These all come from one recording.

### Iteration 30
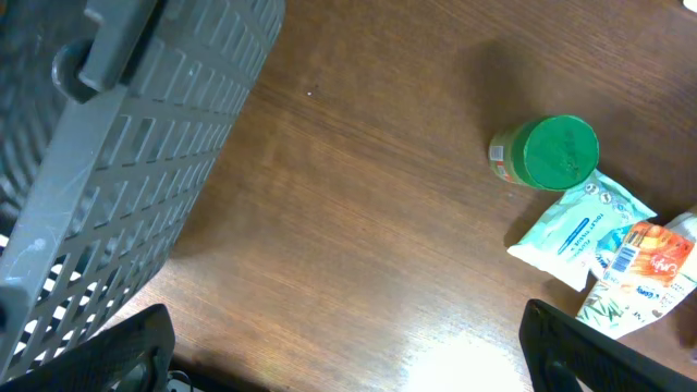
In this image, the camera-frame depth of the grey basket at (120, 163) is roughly 7in.
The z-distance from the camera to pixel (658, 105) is 15in.

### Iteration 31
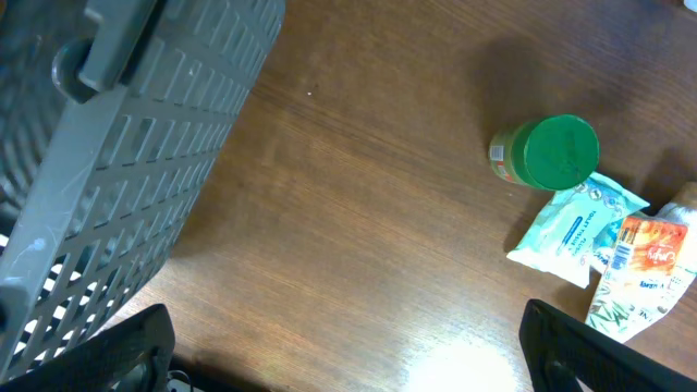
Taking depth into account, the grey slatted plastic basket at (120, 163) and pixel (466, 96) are 13in apart.

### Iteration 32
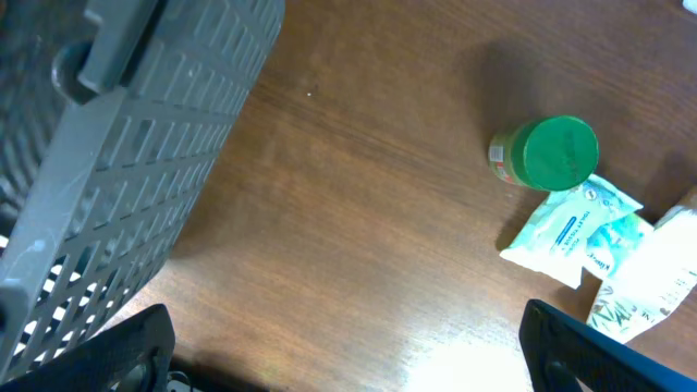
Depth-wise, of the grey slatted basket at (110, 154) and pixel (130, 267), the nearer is the grey slatted basket at (110, 154).

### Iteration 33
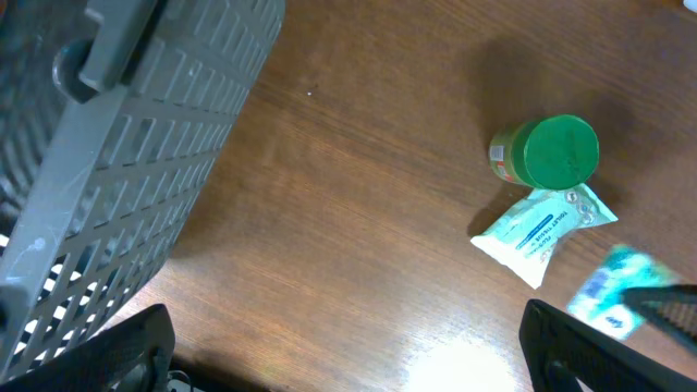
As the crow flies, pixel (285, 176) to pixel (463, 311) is 10in.

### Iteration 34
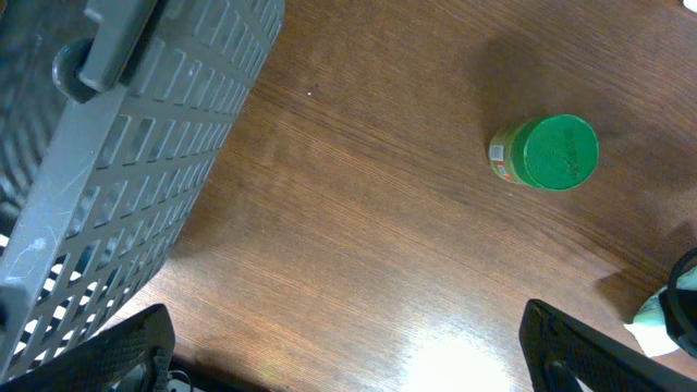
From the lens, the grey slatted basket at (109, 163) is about 7in away.
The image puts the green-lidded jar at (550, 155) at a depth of 12in.
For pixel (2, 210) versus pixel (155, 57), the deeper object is pixel (2, 210).
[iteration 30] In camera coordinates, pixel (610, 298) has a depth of 15in.
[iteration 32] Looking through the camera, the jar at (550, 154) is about 12in away.
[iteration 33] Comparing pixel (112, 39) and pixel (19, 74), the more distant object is pixel (19, 74).
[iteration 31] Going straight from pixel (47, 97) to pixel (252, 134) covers 8in.
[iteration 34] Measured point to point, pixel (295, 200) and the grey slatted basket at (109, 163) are 9in apart.
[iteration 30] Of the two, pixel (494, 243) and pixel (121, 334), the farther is pixel (494, 243).
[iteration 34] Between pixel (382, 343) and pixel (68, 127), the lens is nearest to pixel (68, 127).
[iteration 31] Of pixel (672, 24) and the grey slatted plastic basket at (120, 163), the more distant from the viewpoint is pixel (672, 24).
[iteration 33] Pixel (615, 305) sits 16in from the camera.
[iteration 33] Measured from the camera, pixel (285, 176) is 16in away.
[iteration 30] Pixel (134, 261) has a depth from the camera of 11in.
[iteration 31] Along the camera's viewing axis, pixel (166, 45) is 6in out.
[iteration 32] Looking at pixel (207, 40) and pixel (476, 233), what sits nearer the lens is pixel (207, 40).
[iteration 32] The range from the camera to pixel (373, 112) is 15in.
